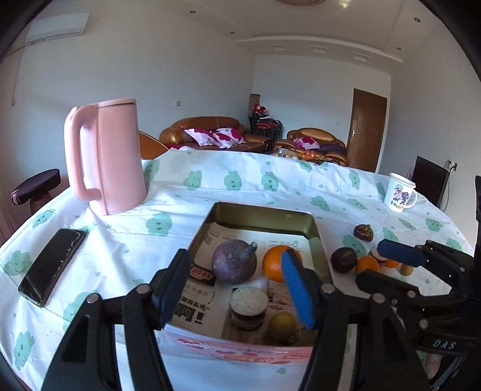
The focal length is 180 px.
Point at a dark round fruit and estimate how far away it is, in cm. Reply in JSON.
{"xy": [234, 260], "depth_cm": 17.5}
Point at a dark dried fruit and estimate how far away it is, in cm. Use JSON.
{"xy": [343, 258], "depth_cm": 20.8}
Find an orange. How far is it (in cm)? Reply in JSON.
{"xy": [369, 262], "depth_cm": 18.6}
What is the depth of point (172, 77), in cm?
222.5
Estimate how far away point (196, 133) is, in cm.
242.8
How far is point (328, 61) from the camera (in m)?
2.930
